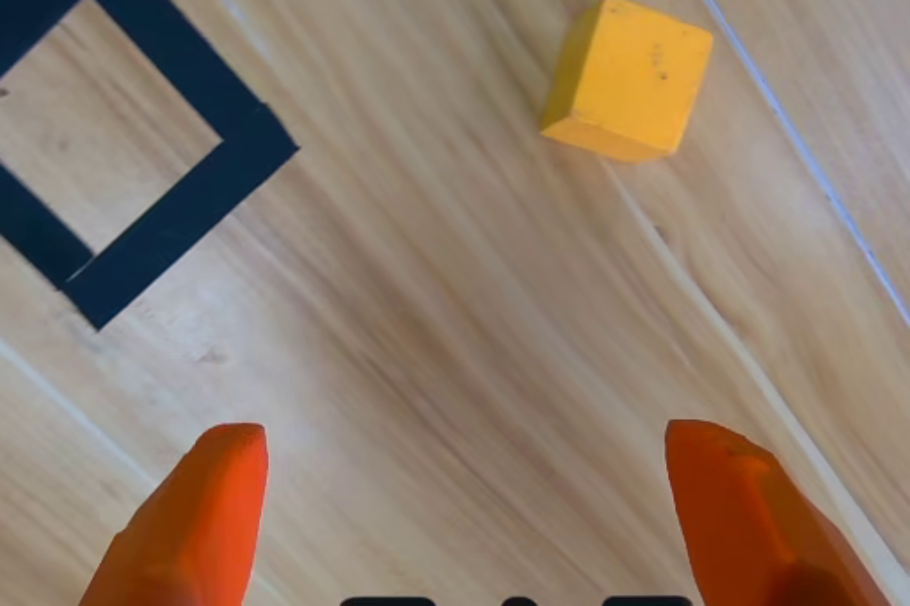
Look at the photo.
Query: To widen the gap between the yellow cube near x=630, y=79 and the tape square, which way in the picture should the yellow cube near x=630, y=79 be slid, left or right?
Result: Right
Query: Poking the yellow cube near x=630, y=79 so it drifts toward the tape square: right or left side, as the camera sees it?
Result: Right
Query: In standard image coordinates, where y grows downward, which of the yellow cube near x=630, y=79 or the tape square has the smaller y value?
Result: The yellow cube
